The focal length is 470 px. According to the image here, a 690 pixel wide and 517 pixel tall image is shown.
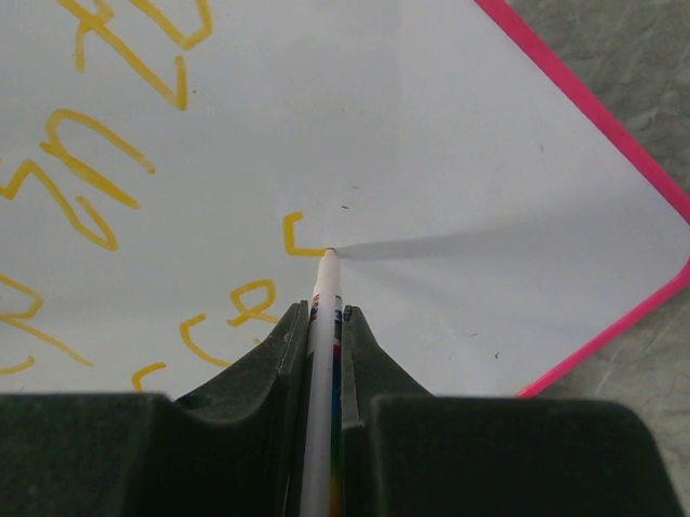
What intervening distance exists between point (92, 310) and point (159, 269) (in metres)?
0.043

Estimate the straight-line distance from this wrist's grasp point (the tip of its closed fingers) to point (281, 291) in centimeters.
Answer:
5.6

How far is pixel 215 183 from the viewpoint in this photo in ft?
0.585

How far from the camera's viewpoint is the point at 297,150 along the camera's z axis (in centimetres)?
17.0

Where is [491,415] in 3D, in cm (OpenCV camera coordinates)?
(1.0, 1.1, 3.3)

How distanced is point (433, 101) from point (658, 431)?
0.184m

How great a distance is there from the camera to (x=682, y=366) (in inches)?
8.24

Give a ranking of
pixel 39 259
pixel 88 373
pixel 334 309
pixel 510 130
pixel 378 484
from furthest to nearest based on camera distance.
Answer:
pixel 88 373
pixel 39 259
pixel 510 130
pixel 334 309
pixel 378 484

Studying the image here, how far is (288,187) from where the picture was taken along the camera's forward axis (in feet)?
0.582

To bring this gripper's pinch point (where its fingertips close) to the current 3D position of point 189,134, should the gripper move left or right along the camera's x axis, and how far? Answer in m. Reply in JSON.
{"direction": "left", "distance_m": 0.051}

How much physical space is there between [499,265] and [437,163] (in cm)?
5.1

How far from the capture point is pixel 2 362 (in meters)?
0.231

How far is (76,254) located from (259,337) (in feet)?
0.280

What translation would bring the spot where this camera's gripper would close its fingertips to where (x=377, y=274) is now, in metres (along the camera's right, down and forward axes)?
(0.019, -0.012, 0.044)

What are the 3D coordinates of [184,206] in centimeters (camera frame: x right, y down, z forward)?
(-6.3, -2.1, 18.3)

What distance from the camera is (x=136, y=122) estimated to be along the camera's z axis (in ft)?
0.547

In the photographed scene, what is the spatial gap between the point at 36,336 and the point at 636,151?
0.267m

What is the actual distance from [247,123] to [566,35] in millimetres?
182

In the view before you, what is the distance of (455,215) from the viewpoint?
0.179 meters

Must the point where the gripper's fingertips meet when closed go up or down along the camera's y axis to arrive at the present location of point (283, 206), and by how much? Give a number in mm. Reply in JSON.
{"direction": "up", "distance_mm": 38}

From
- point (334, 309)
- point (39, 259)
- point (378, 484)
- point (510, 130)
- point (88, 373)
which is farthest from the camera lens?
point (88, 373)

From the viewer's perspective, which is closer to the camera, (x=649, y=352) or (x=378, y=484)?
(x=378, y=484)

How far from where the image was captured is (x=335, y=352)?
98 mm

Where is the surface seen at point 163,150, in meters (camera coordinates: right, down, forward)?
(-0.067, -0.040, 0.172)

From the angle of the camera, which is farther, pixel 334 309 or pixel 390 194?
pixel 390 194

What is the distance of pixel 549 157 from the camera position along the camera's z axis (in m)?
0.165

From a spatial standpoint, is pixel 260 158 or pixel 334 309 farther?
pixel 260 158
